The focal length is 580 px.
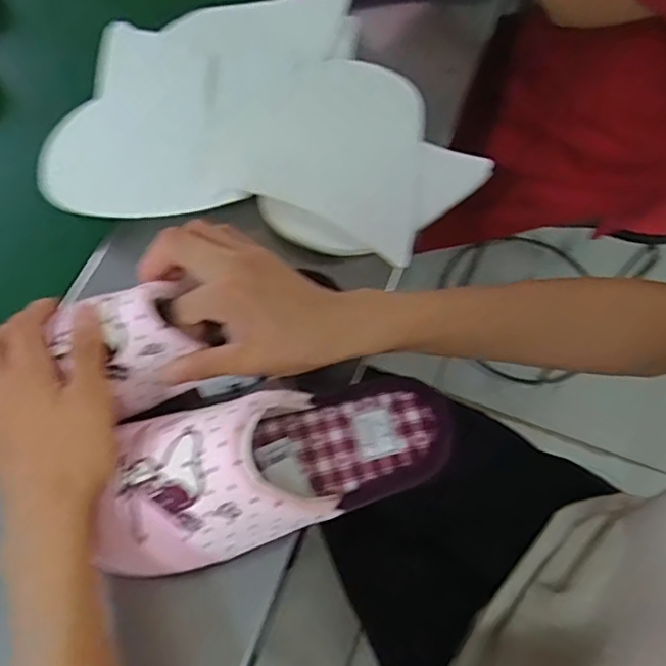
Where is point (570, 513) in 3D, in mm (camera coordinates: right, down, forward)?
(205, 156, 502)

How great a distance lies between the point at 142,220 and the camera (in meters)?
0.48

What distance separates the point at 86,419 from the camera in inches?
13.75

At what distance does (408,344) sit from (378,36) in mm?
395

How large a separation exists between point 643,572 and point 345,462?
8.68 inches

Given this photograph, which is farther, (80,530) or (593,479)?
(593,479)

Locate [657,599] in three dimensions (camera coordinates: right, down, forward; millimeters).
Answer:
(212, 174, 380)

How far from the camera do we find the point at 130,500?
346 millimetres

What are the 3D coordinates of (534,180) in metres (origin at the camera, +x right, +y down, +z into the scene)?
(0.249, -0.189, 0.719)

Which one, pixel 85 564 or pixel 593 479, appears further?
pixel 593 479

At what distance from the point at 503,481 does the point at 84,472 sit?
38.8 centimetres

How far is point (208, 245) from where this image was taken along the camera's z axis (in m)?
0.38

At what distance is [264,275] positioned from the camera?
376mm

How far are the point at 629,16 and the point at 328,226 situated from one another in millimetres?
320

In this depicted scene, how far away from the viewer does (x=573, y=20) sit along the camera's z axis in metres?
0.54

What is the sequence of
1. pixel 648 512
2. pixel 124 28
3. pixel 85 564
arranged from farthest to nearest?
pixel 124 28 > pixel 648 512 > pixel 85 564

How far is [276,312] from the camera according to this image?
14.77 inches

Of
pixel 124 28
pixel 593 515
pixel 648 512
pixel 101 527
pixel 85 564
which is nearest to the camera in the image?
pixel 85 564

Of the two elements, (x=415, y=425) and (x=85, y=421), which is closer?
(x=85, y=421)

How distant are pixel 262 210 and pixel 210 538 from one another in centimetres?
25.9

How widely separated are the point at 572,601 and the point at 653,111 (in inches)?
19.27

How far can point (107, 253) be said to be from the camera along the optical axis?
1.592 feet

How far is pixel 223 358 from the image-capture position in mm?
385
